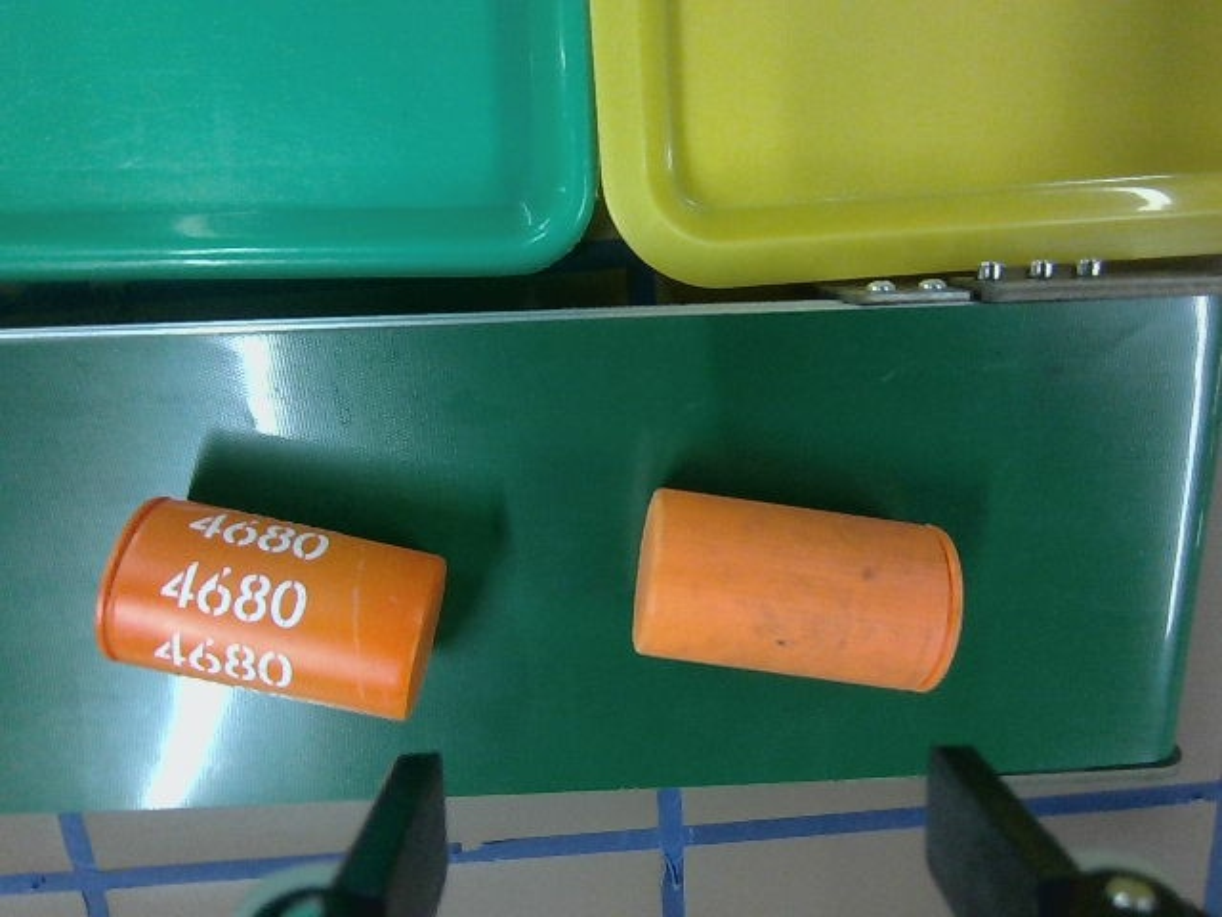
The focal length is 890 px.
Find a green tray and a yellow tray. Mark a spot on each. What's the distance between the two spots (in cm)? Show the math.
Green tray: pixel (503, 444), depth ≈ 25.2 cm
Yellow tray: pixel (787, 142), depth ≈ 29.5 cm
Offset in the image plane ≈ 13.5 cm
Depth offset = 29.5 − 25.2 = 4.3 cm
Total distance = √(offset in the image plane² + depth offset²) = √(13.5² + 4.3²) = 14.2 cm
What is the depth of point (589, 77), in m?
0.269
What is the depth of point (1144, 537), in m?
0.264
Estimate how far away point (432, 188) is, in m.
0.296
